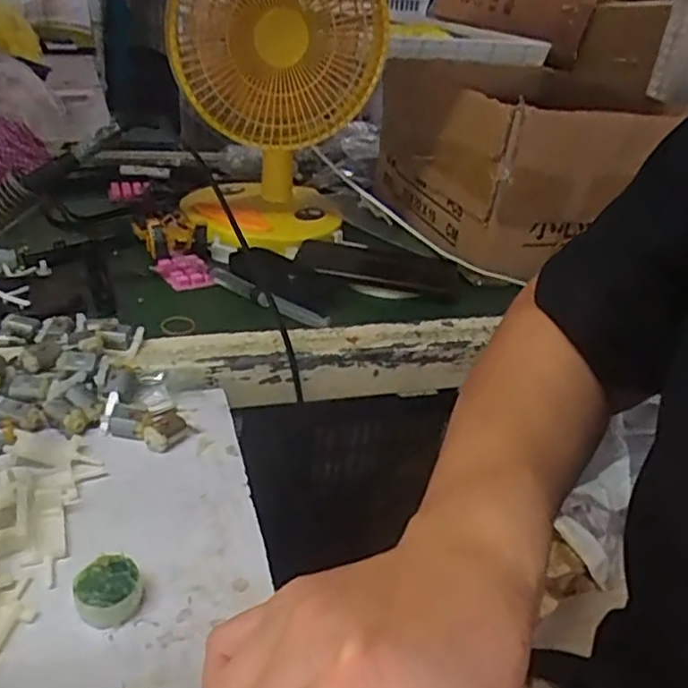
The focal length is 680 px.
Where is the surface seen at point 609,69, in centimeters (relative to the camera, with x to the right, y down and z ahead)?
(61.9, -64.2, 160.9)

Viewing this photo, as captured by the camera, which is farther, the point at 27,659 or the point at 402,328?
the point at 402,328

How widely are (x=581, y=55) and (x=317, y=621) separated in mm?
1678

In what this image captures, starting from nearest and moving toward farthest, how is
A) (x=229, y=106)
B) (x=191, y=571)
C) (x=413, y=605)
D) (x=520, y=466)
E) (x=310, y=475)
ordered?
(x=413, y=605), (x=520, y=466), (x=191, y=571), (x=229, y=106), (x=310, y=475)

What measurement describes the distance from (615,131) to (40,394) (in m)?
0.570

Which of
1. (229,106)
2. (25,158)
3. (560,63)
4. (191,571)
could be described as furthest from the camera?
(560,63)

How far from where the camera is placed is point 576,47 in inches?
63.33

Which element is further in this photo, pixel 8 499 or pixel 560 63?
pixel 560 63

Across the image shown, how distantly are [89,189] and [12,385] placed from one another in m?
0.463

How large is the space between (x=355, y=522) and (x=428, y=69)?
2.092 ft

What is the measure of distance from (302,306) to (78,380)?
0.727 ft

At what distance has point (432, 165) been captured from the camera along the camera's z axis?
0.762m

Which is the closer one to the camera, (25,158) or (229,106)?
(229,106)

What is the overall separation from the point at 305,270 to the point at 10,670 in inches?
18.02

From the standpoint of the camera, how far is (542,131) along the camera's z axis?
0.647 m

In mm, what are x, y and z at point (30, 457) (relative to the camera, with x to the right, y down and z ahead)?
(-198, 72, 425)

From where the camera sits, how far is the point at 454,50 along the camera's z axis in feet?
4.572

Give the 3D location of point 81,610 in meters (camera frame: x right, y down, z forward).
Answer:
(-0.130, 0.133, 0.337)

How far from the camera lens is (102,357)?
50.7cm

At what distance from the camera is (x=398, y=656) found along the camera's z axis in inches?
8.20

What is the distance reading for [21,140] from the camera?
85.2 centimetres

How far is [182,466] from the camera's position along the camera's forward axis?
44.7 centimetres

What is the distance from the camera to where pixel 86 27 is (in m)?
1.964
